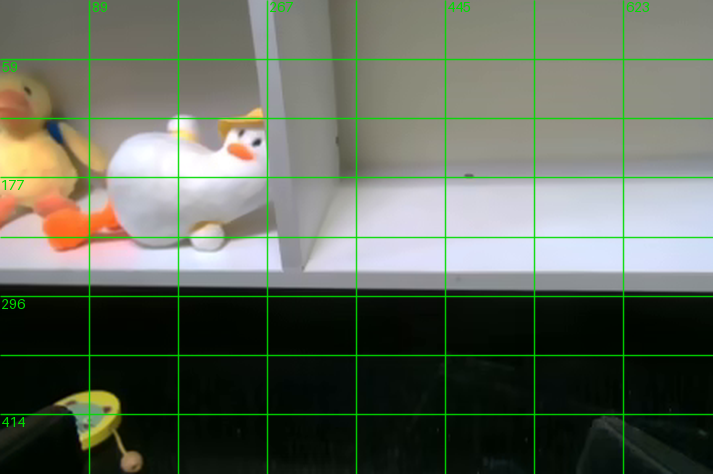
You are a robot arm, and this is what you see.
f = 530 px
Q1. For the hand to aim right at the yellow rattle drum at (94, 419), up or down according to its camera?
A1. Camera frame says down.

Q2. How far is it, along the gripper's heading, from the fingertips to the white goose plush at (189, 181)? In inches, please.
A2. 9.5 in forward.

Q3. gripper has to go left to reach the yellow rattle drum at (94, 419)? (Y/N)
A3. Y

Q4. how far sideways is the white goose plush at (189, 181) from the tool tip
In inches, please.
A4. 3.7 in to the left or so.

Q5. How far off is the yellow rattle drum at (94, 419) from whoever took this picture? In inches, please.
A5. Estimated at 12.9 in.

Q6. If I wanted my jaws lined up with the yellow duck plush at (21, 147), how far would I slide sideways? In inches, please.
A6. From here, 9.9 in to the left.

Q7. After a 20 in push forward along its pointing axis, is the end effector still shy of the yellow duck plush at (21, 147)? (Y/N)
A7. N

